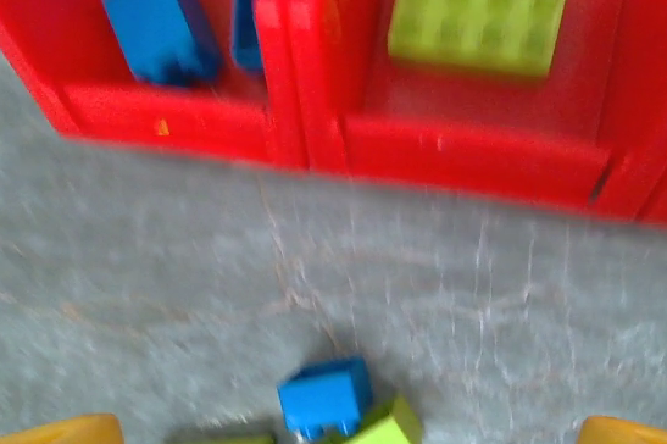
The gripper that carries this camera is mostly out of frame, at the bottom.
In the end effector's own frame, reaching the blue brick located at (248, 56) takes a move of 43 mm left, 62 mm up and 149 mm forward.
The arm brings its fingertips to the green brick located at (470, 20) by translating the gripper 47 mm right, 76 mm up and 137 mm forward.
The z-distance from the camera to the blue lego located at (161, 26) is 198 mm.
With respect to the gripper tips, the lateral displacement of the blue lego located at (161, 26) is 79 mm left.
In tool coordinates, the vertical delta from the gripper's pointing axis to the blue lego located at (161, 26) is 74 mm up.
